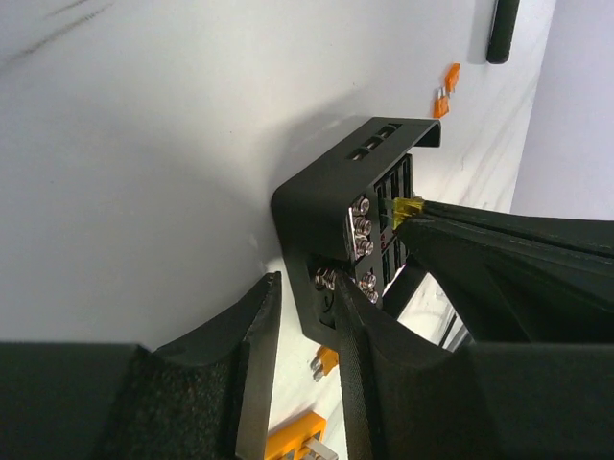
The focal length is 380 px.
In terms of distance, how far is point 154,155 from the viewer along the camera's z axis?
0.100 metres

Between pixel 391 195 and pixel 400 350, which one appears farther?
pixel 391 195

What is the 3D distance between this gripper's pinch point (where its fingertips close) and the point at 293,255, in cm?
0.8

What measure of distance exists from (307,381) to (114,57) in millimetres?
169

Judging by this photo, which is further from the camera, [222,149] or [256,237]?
[256,237]

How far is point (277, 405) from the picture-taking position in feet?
0.586

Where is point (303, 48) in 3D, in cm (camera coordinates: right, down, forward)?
(-0.1, -6.7, 13.6)

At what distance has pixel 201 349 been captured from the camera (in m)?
0.075

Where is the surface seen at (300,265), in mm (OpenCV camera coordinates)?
(-3, 14, 150)

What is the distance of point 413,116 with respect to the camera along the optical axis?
227 millimetres

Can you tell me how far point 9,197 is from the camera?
7.6 cm

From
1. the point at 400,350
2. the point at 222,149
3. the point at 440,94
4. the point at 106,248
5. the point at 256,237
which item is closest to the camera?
the point at 400,350

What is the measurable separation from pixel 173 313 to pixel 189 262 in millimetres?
17

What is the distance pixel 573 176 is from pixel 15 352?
0.728 m

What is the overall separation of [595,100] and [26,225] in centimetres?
71.5

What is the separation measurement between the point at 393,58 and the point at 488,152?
27.1cm

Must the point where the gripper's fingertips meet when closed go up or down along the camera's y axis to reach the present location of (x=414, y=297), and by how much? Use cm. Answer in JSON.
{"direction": "down", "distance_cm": 3.7}

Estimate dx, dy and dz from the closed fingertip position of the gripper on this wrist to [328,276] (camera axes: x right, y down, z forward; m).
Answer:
(0.015, 0.000, 0.003)

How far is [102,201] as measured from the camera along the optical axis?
0.301 ft

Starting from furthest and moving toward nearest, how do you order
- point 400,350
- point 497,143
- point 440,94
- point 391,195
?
1. point 497,143
2. point 440,94
3. point 391,195
4. point 400,350

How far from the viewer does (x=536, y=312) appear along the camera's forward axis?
13.1 centimetres

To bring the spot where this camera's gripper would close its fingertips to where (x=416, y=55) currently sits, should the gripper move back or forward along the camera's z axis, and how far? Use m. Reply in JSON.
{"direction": "forward", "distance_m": 0.063}

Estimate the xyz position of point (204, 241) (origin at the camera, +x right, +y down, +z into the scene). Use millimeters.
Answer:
(-33, 3, 120)

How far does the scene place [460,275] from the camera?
0.484ft

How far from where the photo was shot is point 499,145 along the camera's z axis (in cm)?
45.1

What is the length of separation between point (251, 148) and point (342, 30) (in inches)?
2.69

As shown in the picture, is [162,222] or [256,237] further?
[256,237]
